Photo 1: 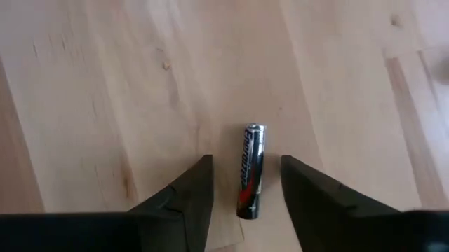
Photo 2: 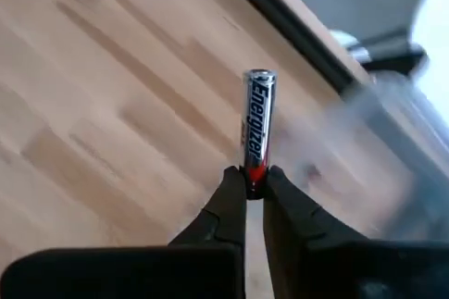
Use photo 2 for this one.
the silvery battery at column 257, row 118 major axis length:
4 centimetres
